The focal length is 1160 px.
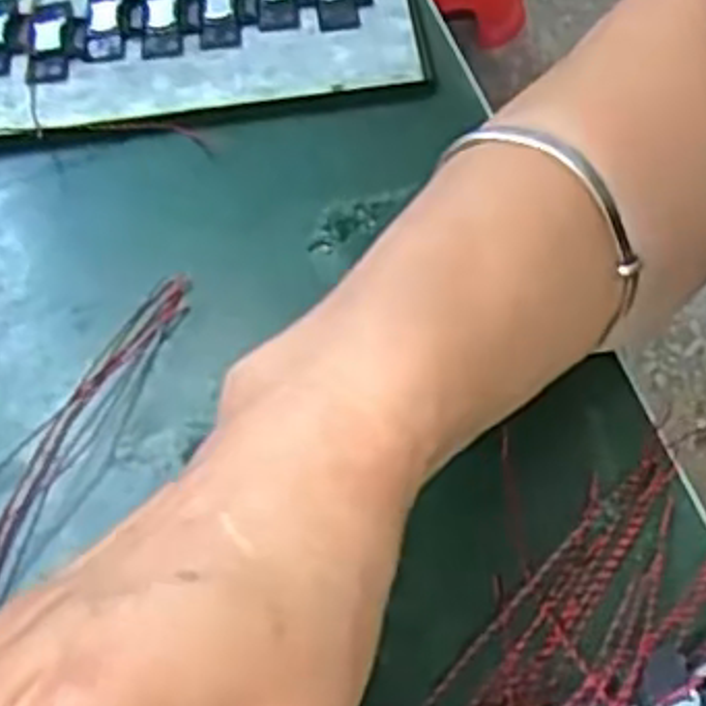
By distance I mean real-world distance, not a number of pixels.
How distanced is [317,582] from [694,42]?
196 mm

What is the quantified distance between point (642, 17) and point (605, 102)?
34 millimetres

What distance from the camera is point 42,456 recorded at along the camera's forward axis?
32.5 centimetres

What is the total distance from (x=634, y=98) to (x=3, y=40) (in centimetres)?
22.9

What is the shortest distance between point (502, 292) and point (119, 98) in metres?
0.198

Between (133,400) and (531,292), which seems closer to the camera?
(531,292)

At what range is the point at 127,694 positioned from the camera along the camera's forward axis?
0.183 m

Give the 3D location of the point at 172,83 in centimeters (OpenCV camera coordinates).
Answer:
(-6.2, -9.3, 40.3)

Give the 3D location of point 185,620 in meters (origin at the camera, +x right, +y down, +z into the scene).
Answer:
(-0.028, 0.044, 0.193)

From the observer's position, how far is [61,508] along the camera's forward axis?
318 millimetres

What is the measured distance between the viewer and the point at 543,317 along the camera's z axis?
0.277 metres

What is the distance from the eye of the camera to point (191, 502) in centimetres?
22.1

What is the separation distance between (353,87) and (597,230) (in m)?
0.137

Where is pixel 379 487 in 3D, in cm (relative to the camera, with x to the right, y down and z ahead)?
(0.5, 2.6, 22.4)

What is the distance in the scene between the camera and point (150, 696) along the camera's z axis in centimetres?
18.4

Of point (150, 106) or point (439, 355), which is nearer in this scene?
point (439, 355)

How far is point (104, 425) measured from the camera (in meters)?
0.332

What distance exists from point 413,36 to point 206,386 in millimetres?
153

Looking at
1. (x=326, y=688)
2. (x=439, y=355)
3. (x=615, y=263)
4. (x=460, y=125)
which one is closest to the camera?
(x=326, y=688)

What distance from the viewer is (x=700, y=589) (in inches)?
11.51

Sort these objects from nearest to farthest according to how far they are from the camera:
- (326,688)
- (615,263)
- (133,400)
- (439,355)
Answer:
(326,688)
(439,355)
(615,263)
(133,400)

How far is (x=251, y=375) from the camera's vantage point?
9.83 inches

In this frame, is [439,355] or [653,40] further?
[653,40]
